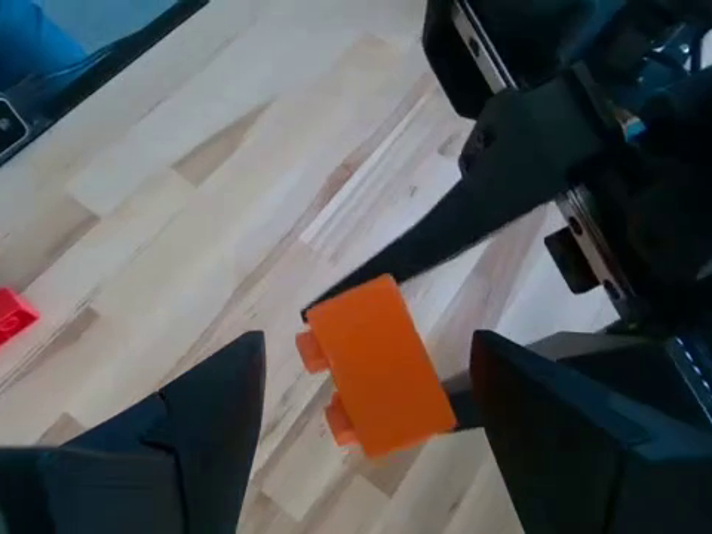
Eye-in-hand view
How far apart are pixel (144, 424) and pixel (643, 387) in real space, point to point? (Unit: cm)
Best guess: 11.9 cm.
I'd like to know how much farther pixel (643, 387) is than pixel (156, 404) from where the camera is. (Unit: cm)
5.7 cm farther.
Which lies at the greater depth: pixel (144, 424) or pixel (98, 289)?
Pixel (98, 289) is more distant.
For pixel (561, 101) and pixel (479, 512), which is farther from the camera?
Pixel (479, 512) sits farther back.
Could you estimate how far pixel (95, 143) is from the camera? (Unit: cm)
39.3 cm from the camera.
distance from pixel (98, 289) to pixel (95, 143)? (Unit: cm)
Close to 13.2 cm.
